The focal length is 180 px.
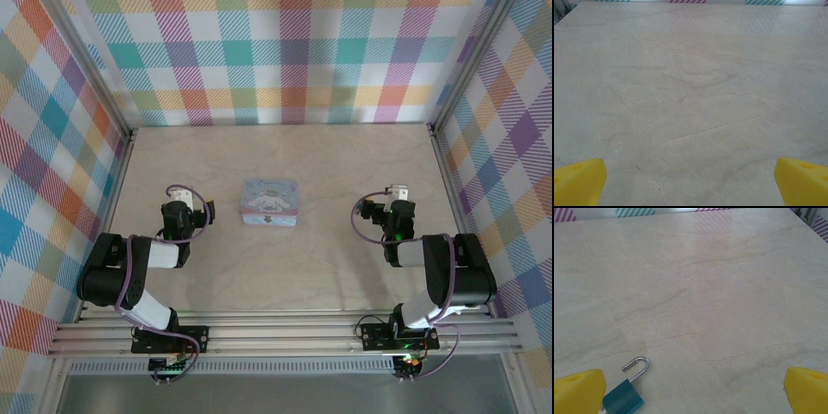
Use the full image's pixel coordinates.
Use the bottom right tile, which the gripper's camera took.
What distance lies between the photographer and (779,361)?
0.547 feet

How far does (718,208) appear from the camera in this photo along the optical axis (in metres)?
0.403

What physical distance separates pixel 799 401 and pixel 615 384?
14.2 centimetres

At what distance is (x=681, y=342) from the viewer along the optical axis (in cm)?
18.4

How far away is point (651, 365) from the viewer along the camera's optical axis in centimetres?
16.9

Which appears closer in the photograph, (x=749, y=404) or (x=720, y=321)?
(x=749, y=404)

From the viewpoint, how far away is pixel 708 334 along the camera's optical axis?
0.618ft

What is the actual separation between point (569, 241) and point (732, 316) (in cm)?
32.9

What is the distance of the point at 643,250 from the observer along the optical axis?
299 mm

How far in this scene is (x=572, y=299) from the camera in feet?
0.758

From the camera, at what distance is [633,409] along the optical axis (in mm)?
139

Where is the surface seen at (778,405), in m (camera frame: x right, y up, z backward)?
(0.070, -0.076, -0.143)

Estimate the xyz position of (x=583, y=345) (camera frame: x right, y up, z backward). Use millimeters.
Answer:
(-111, -37, -185)

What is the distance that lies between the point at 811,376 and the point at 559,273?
325mm

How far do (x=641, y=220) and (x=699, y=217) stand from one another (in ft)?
0.401

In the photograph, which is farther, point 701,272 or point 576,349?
point 701,272

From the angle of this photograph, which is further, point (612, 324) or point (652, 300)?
point (652, 300)
